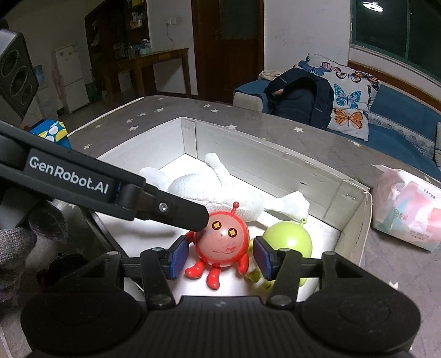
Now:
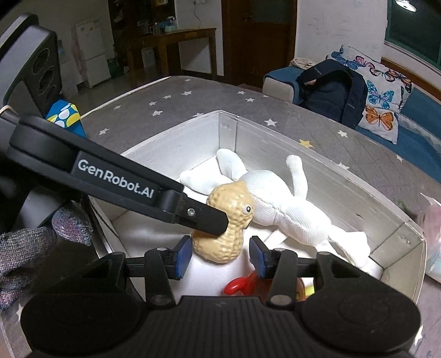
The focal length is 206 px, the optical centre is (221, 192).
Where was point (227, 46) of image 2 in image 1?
[199, 65]
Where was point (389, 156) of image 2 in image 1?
[346, 143]
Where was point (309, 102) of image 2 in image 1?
[278, 111]
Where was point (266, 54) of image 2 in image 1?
[237, 70]
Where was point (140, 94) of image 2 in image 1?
[118, 114]
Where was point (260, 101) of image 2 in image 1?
[223, 111]
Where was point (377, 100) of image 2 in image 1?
[345, 102]
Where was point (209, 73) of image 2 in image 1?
[184, 93]
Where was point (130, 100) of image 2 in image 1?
[109, 119]
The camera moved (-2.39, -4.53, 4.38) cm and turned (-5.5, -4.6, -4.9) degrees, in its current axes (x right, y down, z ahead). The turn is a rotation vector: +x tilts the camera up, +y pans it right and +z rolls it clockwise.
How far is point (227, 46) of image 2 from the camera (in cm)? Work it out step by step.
In image 1: (199, 65)
Lens distortion: too large to triangulate
Estimated depth ≈ 190.1 cm
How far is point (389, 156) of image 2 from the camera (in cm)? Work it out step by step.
In image 1: (346, 143)
Lens distortion: too large to triangulate
Estimated depth ≈ 29.9 cm
